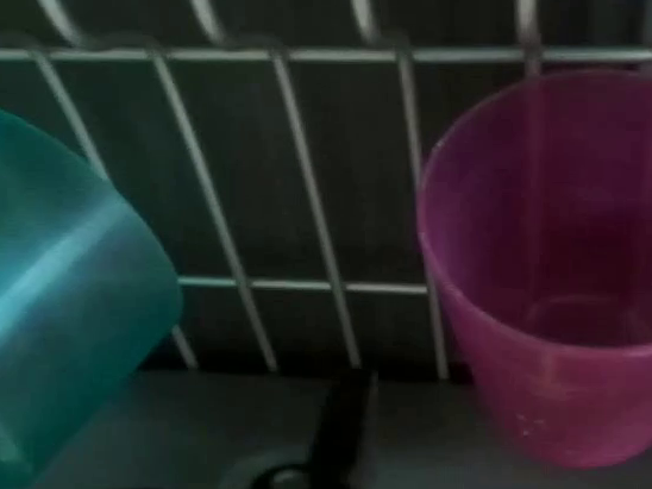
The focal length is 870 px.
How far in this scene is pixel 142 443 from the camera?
0.295 metres

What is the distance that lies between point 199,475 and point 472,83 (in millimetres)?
149

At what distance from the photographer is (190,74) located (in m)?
0.241

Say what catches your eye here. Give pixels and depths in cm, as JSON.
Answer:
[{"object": "pink cup", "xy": [602, 273], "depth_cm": 24.2}]

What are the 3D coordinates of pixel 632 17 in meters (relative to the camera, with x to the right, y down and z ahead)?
(0.072, -0.053, 0.201)

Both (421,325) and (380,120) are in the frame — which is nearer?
(380,120)

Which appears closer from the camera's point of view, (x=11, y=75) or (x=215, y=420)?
(x=11, y=75)

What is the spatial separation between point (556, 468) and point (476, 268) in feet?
0.265

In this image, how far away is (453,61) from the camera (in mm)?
215

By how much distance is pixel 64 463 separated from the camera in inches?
11.54

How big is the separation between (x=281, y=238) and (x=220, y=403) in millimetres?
68

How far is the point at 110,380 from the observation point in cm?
25.0

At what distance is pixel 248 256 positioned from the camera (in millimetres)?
284

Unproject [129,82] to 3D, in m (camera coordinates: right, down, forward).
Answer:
(-0.052, -0.043, 0.248)

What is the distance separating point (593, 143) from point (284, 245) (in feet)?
0.343

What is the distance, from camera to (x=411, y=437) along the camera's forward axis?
0.284m

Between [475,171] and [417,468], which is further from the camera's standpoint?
[417,468]

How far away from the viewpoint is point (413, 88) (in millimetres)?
224
